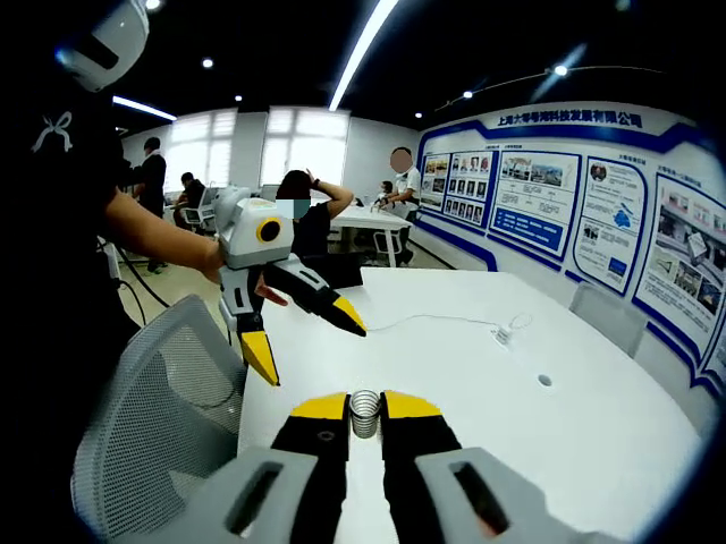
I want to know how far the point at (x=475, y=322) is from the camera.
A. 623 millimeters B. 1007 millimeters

A

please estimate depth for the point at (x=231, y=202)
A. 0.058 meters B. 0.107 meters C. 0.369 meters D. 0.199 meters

D

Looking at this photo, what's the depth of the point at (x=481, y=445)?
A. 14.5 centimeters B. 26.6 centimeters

B

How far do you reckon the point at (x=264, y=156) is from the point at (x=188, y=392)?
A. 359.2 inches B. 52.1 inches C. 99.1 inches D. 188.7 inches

D

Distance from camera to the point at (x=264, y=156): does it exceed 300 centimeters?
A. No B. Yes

B

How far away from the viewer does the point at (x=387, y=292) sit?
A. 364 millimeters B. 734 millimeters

B

